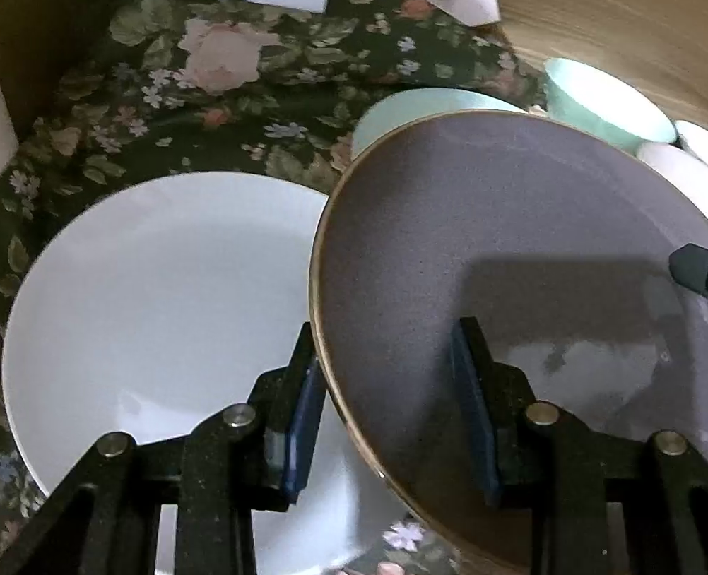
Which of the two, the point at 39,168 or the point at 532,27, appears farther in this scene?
the point at 532,27

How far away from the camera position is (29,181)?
0.545ft

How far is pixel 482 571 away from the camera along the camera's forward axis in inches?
6.01

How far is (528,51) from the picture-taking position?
0.373 metres

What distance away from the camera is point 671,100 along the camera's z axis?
39.7 centimetres

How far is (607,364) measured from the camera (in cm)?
13.8

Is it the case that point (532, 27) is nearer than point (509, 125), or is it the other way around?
point (509, 125)

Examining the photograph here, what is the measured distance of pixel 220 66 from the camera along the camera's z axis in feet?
0.769

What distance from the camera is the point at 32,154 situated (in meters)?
0.170

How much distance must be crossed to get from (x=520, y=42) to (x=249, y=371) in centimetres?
39.7

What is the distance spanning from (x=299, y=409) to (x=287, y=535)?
82 mm

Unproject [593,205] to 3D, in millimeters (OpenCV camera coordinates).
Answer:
(107, -34, 169)

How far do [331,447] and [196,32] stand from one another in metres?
0.233

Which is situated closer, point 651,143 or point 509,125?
point 509,125

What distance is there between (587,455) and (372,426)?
53mm

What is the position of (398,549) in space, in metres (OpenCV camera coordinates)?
(0.015, 0.108, 0.154)

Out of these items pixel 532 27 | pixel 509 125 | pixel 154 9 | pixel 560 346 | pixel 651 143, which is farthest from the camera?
pixel 532 27

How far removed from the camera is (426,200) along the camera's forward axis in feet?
0.495

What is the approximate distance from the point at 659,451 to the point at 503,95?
349 millimetres

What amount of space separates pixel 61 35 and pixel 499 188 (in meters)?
0.288

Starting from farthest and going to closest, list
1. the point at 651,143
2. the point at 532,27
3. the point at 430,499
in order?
1. the point at 532,27
2. the point at 651,143
3. the point at 430,499

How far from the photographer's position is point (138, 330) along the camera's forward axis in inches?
7.17

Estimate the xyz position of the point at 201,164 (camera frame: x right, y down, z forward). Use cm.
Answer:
(-9.4, -7.2, 24.4)
